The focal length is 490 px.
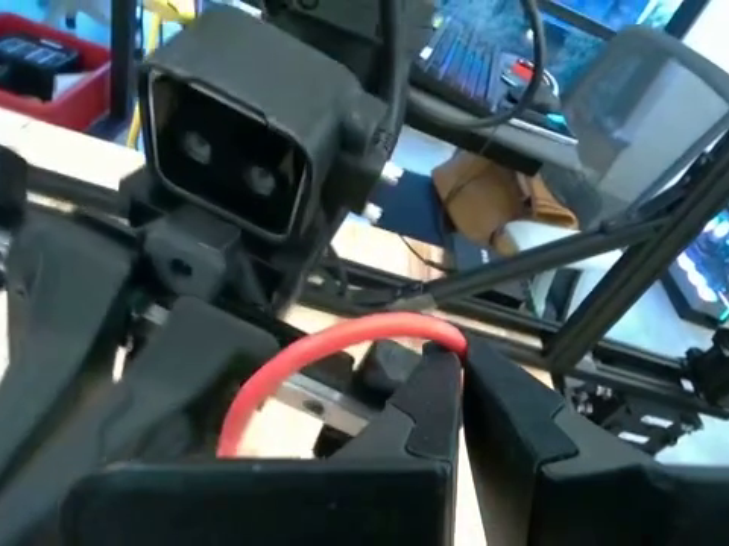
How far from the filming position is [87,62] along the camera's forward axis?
200.3 centimetres

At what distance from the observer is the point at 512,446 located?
0.208 feet

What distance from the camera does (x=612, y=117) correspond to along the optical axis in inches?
44.44

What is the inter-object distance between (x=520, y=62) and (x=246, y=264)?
3.635 feet

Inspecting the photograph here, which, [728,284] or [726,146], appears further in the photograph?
[728,284]

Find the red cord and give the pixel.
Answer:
(293, 355)

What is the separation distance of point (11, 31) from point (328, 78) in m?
2.481

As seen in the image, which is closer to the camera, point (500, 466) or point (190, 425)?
point (500, 466)

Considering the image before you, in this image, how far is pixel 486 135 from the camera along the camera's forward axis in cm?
78.1

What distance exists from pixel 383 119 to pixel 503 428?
0.092 metres

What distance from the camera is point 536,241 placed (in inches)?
32.92

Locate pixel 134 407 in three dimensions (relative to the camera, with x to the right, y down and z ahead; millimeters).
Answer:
(-51, 30, 113)

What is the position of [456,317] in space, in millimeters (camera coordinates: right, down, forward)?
(111, 54, 582)

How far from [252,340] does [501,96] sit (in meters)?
0.826

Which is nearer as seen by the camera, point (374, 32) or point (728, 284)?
point (374, 32)

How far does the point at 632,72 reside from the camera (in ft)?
3.652

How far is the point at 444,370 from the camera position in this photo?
0.084 meters

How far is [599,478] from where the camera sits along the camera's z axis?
0.040m
